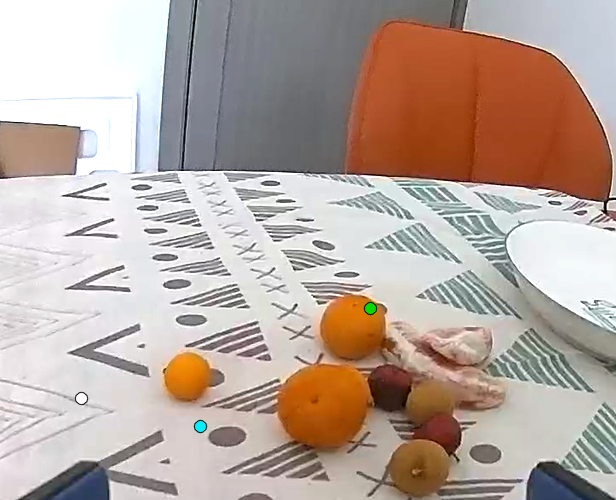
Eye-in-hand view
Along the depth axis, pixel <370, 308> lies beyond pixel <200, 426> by 6.6 cm.
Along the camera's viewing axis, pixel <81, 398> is 30.2 cm out.
